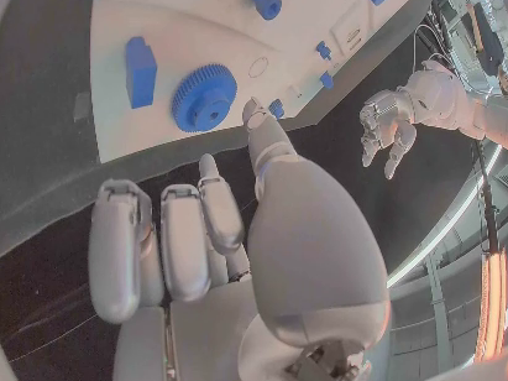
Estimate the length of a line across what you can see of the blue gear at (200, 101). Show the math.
Actual span ~ 5.8 cm
Endpoints: (177, 125), (230, 72)
Span in the image = sqrt((230 - 177)**2 + (125 - 72)**2) = 75 px
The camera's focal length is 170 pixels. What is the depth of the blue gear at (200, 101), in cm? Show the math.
Depth = focal length * actual span / span in the image = 170 * 5.8 / 75 = 13.1 cm
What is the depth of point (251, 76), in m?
0.167
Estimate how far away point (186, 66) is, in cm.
10.4
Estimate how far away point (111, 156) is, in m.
0.118
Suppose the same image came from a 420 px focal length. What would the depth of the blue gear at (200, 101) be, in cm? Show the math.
Depth = focal length * actual span / span in the image = 420 * 5.8 / 75 = 32.5 cm
